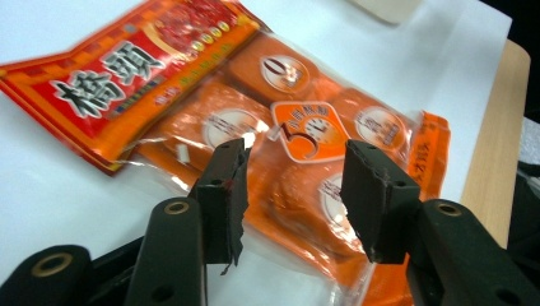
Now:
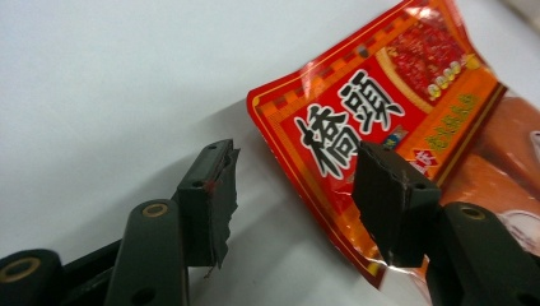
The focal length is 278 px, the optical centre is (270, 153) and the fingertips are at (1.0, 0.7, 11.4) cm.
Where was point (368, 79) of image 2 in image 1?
[134, 47]
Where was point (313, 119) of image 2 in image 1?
[78, 82]
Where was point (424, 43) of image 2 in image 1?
[192, 13]
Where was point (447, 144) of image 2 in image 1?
[197, 80]
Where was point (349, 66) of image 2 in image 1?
[116, 41]
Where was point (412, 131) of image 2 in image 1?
[170, 77]
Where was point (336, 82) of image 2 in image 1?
[102, 53]
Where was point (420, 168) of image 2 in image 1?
[166, 99]
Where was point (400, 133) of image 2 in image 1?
[159, 79]
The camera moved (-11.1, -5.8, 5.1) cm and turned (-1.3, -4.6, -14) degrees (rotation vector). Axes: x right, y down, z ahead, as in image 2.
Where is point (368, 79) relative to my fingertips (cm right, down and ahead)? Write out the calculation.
Match in image 1: (134, 47)
Lens distortion: small
With the camera's turn undone = (134, 47) rotated by (1.3, 4.6, 14) degrees = (189, 17)
Disparity in x = 189 - 368 = -179 px
Pixels from centre = 189 - 270 = -81 px
Depth = (focal length · move right - pixels from centre · move ahead) / disparity = (278 · (-11.1) - (-81) · 5.1) / (-179) = (-3085.8 - (-413.1)) / (-179) = -2672.7 / (-179) = 14.9 cm
Right of the camera = (x - centre x) · depth / focal length = (368 - 270) · 14.9 / 278 = 5.3 cm
Down from the camera = (y - centre y) · depth / focal length = (79 - 153) · 14.9 / 278 = -4.0 cm
Offset = (right, down, depth) - fingertips = (5.3, -4.0, 14.9) - (1.0, 0.7, 11.4) = (4.3, -4.7, 3.5) cm
Between the fingers? no
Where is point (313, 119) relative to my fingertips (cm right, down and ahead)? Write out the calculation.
Match in image 1: (78, 82)
Lens distortion: small
With the camera's turn undone = (78, 82) rotated by (1.3, 4.6, 14) degrees = (130, 39)
Disparity in x = 130 - 313 = -183 px
Pixels from centre = 130 - 270 = -140 px
Depth = (focal length · move right - pixels from centre · move ahead) / disparity = (278 · (-11.1) - (-140) · 5.1) / (-183) = (-3085.8 - (-714)) / (-183) = -2371.8 / (-183) = 13.0 cm
Right of the camera = (x - centre x) · depth / focal length = (313 - 270) · 13.0 / 278 = 2.0 cm
Down from the camera = (y - centre y) · depth / focal length = (119 - 153) · 13.0 / 278 = -1.6 cm
Offset = (right, down, depth) - fingertips = (2.0, -1.6, 13.0) - (1.0, 0.7, 11.4) = (1.0, -2.3, 1.6) cm
Between the fingers? no
